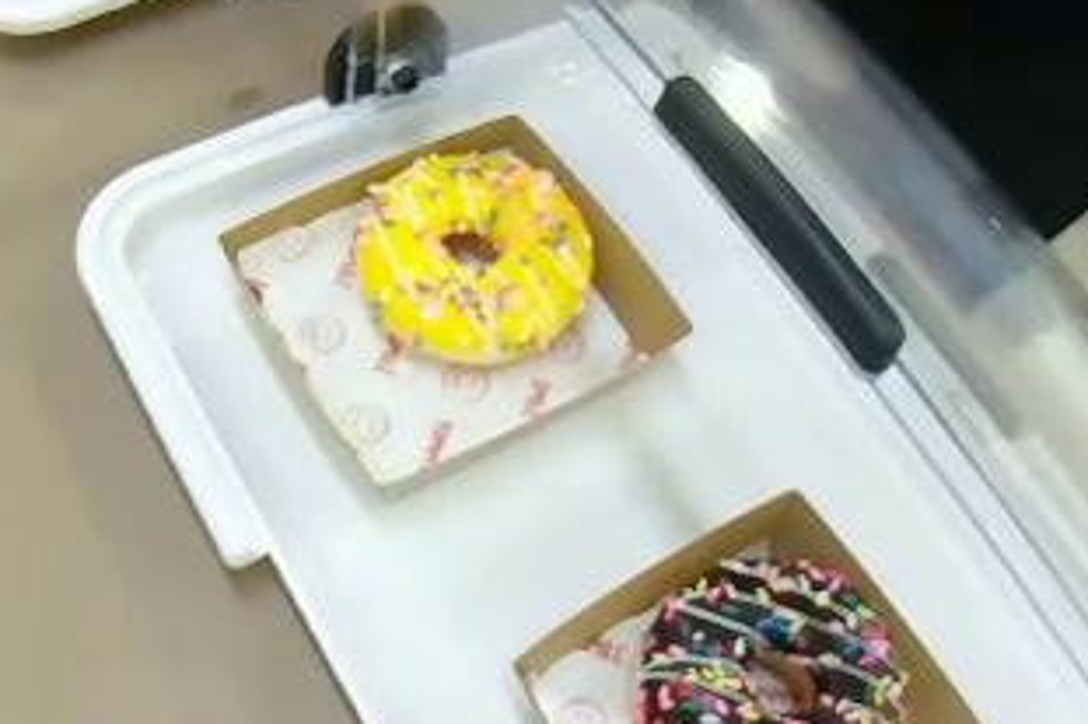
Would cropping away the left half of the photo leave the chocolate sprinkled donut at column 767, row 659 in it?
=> Yes.
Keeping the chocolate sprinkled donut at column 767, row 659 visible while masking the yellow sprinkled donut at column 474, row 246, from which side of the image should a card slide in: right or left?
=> Left.
